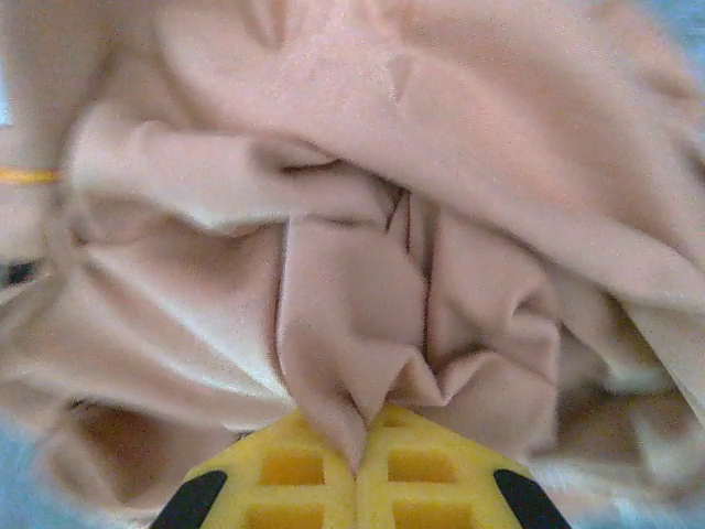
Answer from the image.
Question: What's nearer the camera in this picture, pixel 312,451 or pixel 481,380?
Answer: pixel 312,451

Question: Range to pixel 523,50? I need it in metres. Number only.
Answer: 0.100

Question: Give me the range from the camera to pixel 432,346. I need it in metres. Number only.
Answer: 0.096

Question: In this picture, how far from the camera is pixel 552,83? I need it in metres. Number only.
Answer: 0.099

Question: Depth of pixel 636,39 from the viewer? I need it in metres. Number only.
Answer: 0.111

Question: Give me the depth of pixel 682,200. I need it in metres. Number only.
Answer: 0.096

